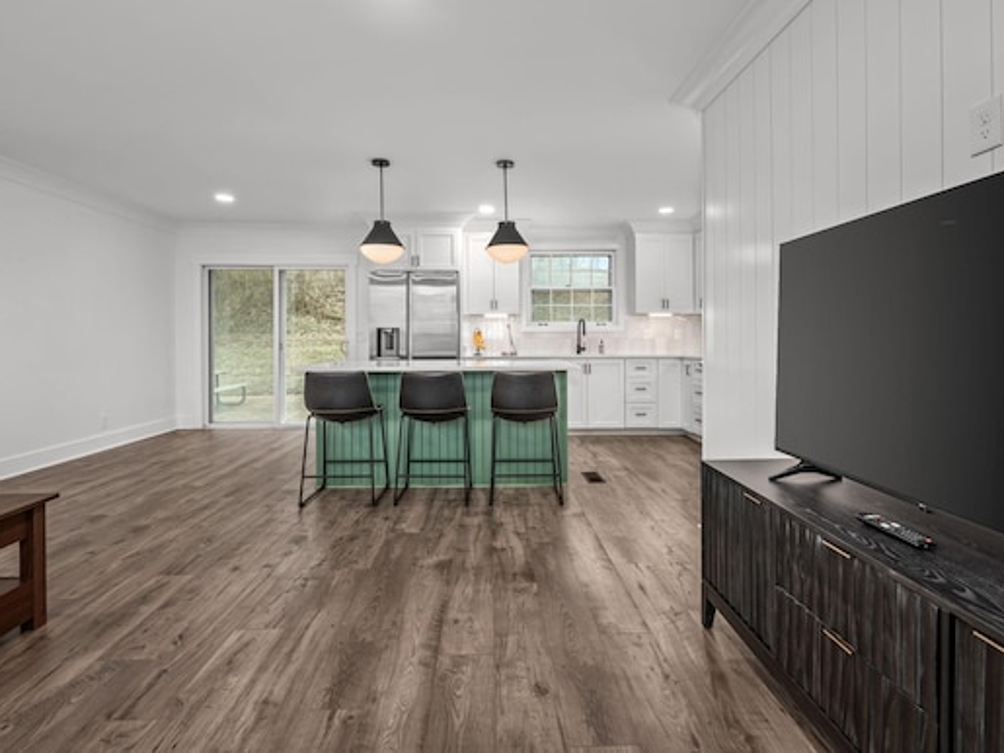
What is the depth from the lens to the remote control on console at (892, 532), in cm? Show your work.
Opposite edges: (859, 514), (935, 547)
Physical span across the line of sight ≈ 20.3 cm
Apparent span = √((935 − 859)² + (547 − 514)²) = 83 px
Focal length ≈ 580 px
Distance from the camera = focal length × physical span ÷ apparent span = 580 × 20.3 ÷ 83 = 141.9 cm
